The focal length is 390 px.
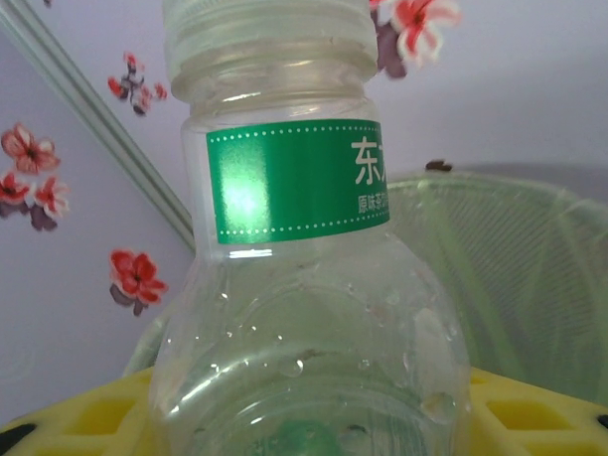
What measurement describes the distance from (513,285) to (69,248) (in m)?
0.576

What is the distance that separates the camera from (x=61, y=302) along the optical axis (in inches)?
22.05

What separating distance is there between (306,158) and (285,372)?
0.036 meters

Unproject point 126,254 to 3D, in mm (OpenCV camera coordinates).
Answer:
(-286, 43, 626)

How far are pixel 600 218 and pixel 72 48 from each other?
60.0 centimetres

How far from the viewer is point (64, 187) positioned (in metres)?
0.557

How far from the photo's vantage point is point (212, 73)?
0.072 m

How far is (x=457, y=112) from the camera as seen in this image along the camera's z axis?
11.56 inches

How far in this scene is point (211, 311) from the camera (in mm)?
69

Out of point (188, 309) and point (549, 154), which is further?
point (549, 154)

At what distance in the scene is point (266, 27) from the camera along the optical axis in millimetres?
69

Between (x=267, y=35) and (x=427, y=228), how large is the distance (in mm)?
210

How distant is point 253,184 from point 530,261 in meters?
0.198

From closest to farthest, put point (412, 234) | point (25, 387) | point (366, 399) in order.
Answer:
point (366, 399)
point (412, 234)
point (25, 387)

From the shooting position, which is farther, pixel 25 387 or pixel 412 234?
pixel 25 387

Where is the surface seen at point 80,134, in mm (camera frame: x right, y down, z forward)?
(-328, -137, 569)

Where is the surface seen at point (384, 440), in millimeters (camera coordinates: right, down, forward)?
(13, 34, 60)

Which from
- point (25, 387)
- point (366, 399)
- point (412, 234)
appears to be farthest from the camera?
point (25, 387)

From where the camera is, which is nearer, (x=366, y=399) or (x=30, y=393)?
(x=366, y=399)

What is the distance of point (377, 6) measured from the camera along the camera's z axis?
27.2 centimetres

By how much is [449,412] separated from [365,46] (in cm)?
7.0

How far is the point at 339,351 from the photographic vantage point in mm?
63

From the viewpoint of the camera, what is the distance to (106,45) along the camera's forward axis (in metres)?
0.468
